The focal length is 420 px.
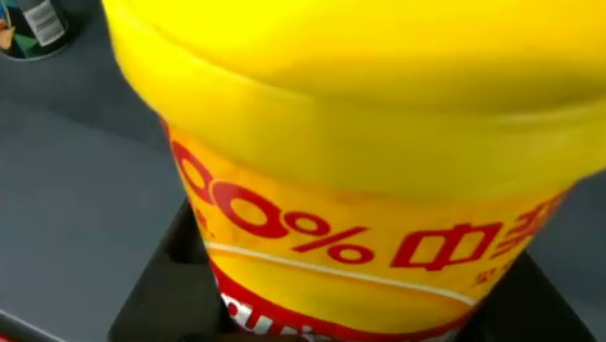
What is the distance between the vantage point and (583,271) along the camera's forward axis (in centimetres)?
27.5

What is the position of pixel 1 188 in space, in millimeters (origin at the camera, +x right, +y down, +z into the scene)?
(-209, 12, 290)

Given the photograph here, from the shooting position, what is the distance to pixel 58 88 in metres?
0.352

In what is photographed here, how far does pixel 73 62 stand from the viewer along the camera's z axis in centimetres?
37.4

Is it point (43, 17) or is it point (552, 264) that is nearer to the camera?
point (552, 264)

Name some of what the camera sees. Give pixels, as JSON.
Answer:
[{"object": "can", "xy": [396, 129]}]

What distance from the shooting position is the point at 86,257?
0.263 meters

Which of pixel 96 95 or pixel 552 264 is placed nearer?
pixel 552 264

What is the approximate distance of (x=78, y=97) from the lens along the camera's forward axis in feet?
1.141

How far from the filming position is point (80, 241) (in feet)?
0.884

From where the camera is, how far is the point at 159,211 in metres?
0.287

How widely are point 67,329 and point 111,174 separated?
10.9 cm

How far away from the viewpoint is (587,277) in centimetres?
27.4

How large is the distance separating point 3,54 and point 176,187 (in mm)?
229

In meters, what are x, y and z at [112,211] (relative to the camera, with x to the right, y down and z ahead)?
(-0.128, 0.028, 0.284)

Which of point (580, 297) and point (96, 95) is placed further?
point (96, 95)

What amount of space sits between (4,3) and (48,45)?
49 millimetres
